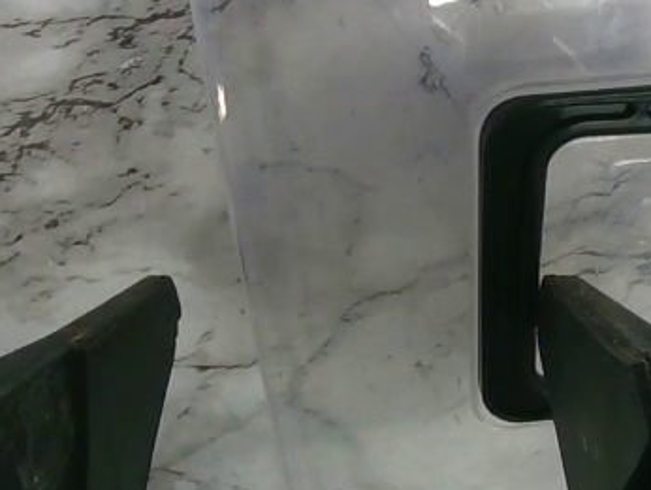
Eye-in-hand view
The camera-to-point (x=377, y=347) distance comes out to 180 mm.
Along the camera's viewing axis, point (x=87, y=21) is 135 mm out.
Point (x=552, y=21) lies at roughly 135 mm from the camera.
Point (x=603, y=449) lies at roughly 107 mm from the camera.
